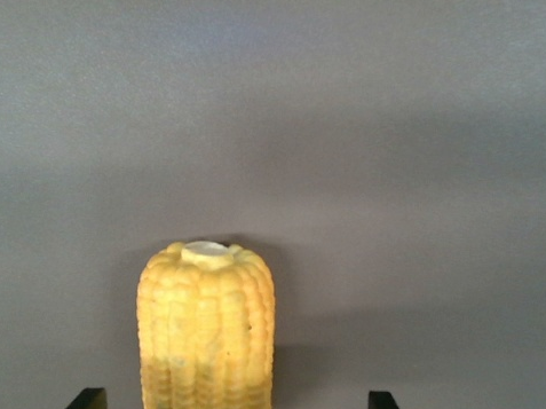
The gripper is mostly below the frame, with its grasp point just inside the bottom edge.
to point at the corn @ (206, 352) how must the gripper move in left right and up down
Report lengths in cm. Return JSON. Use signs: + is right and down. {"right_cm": -1.0, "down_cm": -2.6}
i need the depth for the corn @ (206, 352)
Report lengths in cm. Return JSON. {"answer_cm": 14.2}
